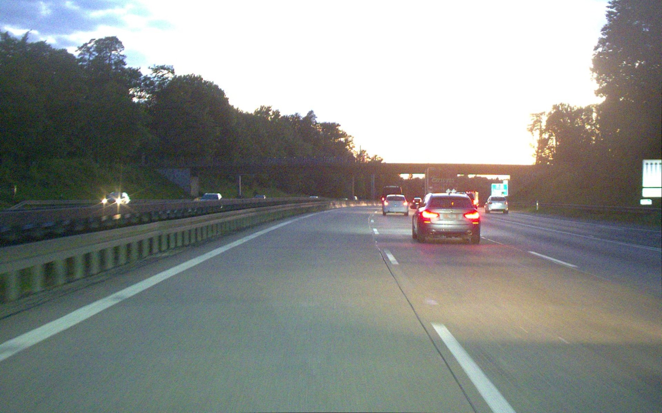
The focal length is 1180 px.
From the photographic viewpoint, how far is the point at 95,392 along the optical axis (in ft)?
28.3

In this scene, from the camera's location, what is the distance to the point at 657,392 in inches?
353

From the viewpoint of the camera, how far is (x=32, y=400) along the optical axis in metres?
8.29

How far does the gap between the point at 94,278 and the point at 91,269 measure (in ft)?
2.82

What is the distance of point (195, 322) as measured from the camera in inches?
519

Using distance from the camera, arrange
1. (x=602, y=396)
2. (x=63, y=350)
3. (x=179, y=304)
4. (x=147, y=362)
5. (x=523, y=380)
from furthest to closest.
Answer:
(x=179, y=304) > (x=63, y=350) > (x=147, y=362) > (x=523, y=380) > (x=602, y=396)

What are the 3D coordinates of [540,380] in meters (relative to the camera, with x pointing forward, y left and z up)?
(9.39, -1.68, -1.41)

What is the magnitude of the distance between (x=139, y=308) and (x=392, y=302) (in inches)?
134

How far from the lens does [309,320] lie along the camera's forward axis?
13480 millimetres

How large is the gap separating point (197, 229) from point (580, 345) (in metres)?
22.7

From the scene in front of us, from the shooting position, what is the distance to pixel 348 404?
826 centimetres

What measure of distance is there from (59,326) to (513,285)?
854cm

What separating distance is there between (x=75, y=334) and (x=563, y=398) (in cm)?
540

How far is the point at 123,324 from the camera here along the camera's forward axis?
12.9 metres

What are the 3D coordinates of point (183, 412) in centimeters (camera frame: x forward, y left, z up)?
(792, 98, -140)

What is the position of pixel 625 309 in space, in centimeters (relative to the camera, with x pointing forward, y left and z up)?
(1529, -384, -137)

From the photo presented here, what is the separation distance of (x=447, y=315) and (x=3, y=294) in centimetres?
653

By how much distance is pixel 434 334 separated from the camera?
12.3m

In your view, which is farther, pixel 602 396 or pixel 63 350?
pixel 63 350

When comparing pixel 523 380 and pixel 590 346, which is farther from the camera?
pixel 590 346

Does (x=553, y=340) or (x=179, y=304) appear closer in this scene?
(x=553, y=340)

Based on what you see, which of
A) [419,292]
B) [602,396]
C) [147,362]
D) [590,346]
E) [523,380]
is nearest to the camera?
[602,396]

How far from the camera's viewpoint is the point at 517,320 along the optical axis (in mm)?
13766
